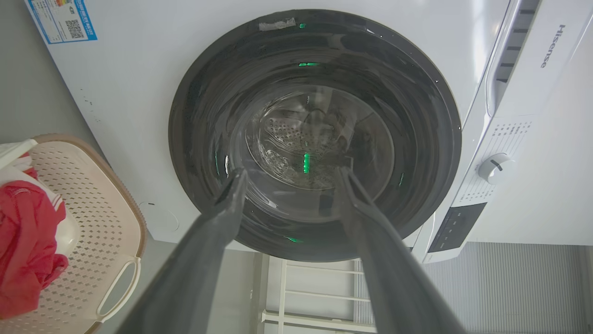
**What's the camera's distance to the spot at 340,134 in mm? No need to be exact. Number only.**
440

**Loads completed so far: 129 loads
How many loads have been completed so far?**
So far, 129 loads have been completed.

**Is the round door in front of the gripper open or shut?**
The round door is shut.

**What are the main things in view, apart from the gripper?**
Washing machine, laundry basket, clothes, white rack

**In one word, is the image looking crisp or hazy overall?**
Hazy

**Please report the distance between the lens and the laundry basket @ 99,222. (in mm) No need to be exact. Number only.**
439

